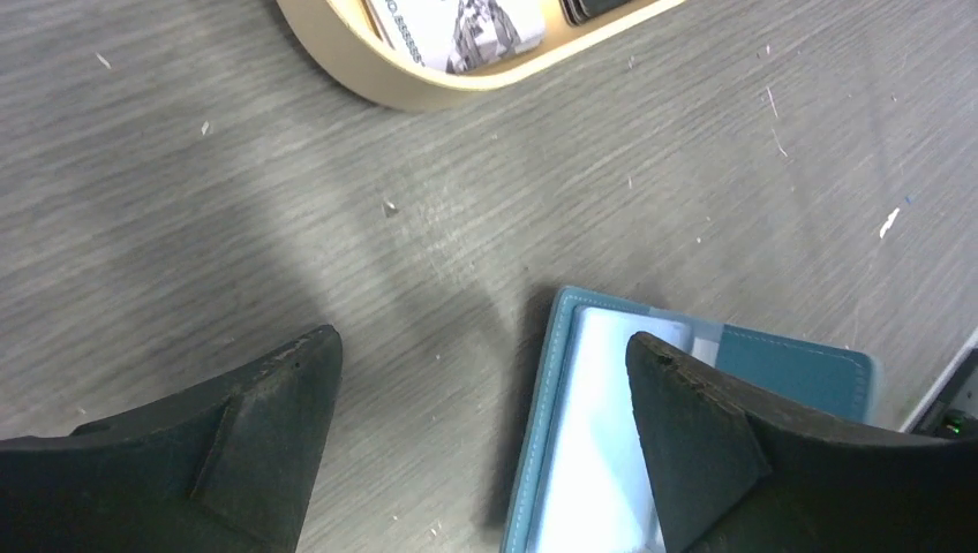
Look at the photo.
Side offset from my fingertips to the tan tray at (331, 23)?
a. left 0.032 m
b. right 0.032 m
a

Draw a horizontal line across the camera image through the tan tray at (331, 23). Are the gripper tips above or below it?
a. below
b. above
a

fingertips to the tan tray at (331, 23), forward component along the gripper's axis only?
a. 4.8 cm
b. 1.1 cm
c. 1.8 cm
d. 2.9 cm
d

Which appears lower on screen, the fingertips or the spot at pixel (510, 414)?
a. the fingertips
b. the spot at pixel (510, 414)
b

